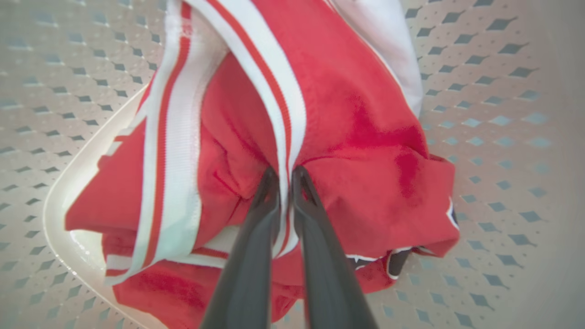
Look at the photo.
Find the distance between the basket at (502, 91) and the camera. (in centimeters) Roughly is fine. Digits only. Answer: 10
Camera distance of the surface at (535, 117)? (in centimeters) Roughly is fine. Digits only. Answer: 10
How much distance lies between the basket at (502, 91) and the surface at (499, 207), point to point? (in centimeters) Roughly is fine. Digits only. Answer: 6
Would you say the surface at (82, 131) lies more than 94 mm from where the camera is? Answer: yes
